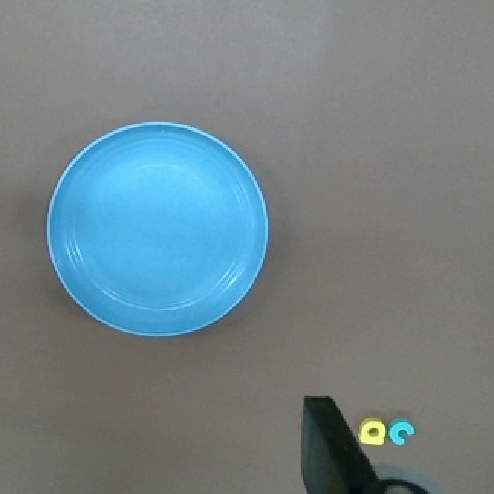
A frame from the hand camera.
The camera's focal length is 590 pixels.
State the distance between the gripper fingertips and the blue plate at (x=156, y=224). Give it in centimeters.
38.7 centimeters
